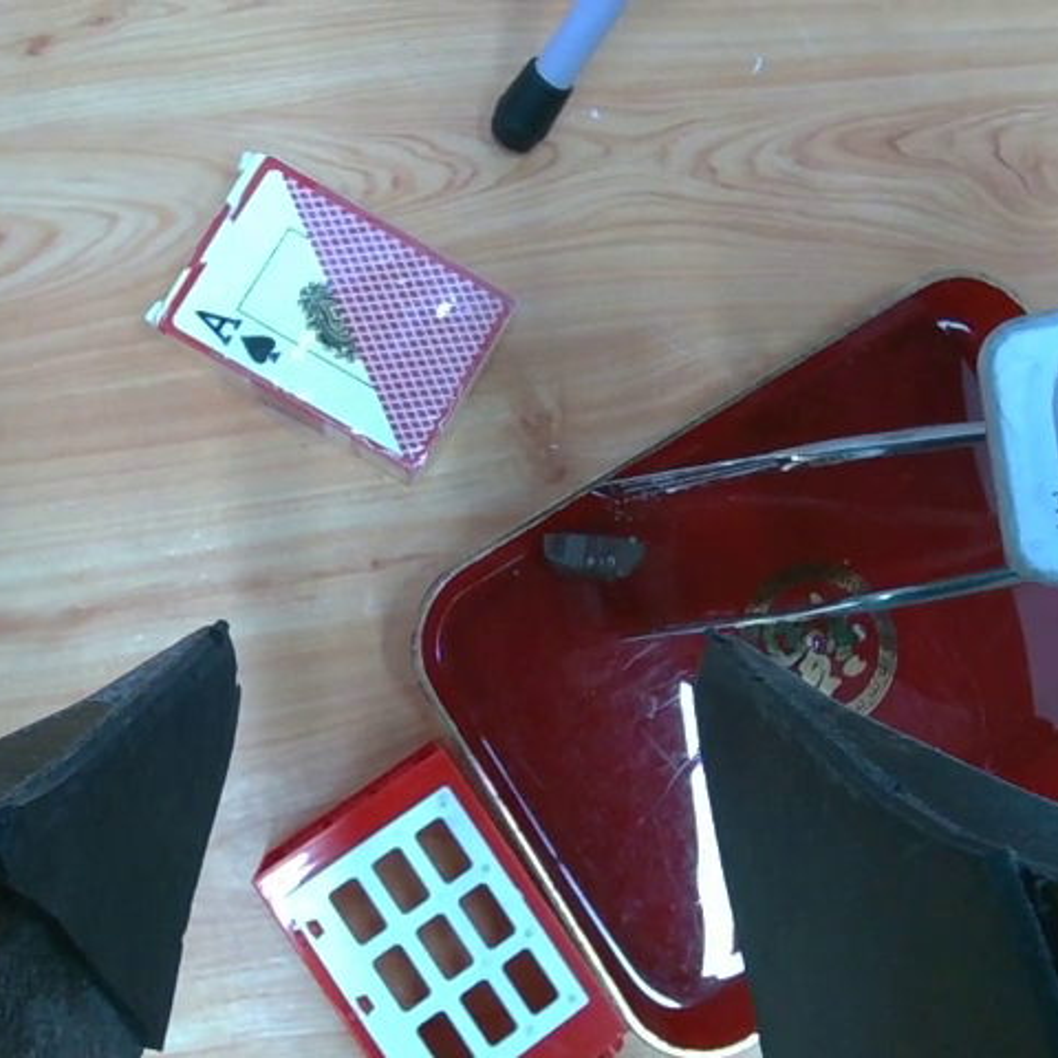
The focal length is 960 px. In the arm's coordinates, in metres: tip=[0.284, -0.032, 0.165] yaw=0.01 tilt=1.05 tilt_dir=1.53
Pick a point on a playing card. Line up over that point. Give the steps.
Playing card: at (329, 309)
Spot straight below the gripper: (420, 669)
Error right in the image: about -0.031 m
Error up in the image: about 0.107 m
Image right, in the arm's axes = (cos(yaw), sin(yaw)) = (cos(0.01), sin(0.01)) = (1.000, 0.010)
Image up, in the arm's axes = (-sin(yaw), cos(yaw)) = (-0.010, 1.000)
Move = error right * image right + error up * image up = -0.031 * (1.000, 0.010) + 0.107 * (-0.010, 1.000) = (-0.032, 0.107) m
New position = tip + move = (0.284, -0.032) + (-0.032, 0.107) = (0.252, 0.075) m
Distance to move = sqrt((-0.032)^2 + 0.107^2) = 0.112 m
Lined up to begin with (within 0.02 m)? 0.112 >= 0.02, so no
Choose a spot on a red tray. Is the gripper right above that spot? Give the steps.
Red tray: at (563, 695)
Spot straight below the gripper: (420, 669)
Error right in the image: about 0.046 m
Error up in the image: about -0.008 m
Image right, in the arm's axes = (cos(yaw), sin(yaw)) = (cos(0.01), sin(0.01)) = (1.000, 0.010)
Image up, in the arm's axes = (-sin(yaw), cos(yaw)) = (-0.010, 1.000)
Move = error right * image right + error up * image up = 0.046 * (1.000, 0.010) + (-0.008) * (-0.010, 1.000) = (0.046, -0.008) m
New position = tip + move = (0.284, -0.032) + (0.046, -0.008) = (0.330, -0.040) m
Distance to move = sqrt(0.046^2 + (-0.008)^2) = 0.047 m
Lined up (within 0.02 m)? 0.047 >= 0.02, so no
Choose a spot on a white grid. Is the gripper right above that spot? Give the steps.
White grid: at (349, 957)
Spot straight below the gripper: (420, 669)
Error right in the image: about -0.019 m
Error up in the image: about -0.080 m
Image right, in the arm's axes = (cos(yaw), sin(yaw)) = (cos(0.01), sin(0.01)) = (1.000, 0.010)
Image up, in the arm's axes = (-sin(yaw), cos(yaw)) = (-0.010, 1.000)
Move = error right * image right + error up * image up = -0.019 * (1.000, 0.010) + (-0.080) * (-0.010, 1.000) = (-0.018, -0.080) m
New position = tip + move = (0.284, -0.032) + (-0.018, -0.080) = (0.266, -0.112) m
Distance to move = sqrt((-0.018)^2 + (-0.080)^2) = 0.082 m
Lined up (within 0.02 m)? 0.082 >= 0.02, so no
